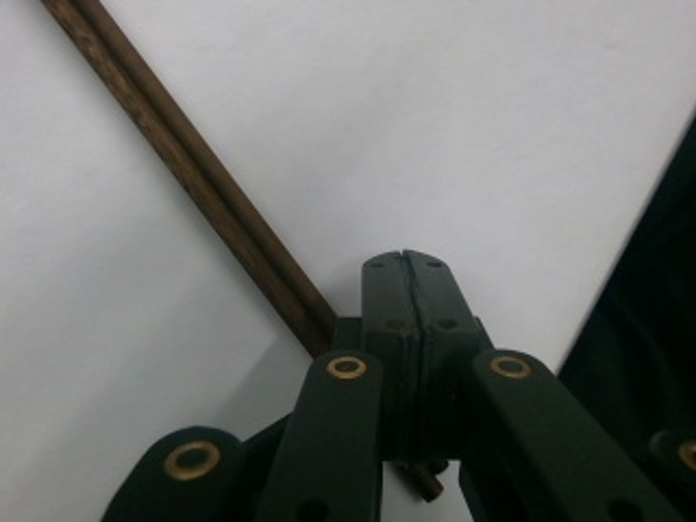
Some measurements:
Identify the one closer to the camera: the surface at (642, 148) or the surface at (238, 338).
the surface at (238, 338)

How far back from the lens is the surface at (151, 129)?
about 4.8 in

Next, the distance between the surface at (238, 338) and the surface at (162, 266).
about 1.0 in

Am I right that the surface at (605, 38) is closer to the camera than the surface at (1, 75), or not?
no

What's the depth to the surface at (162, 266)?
about 4.6 in

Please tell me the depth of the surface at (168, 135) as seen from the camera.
about 4.8 in

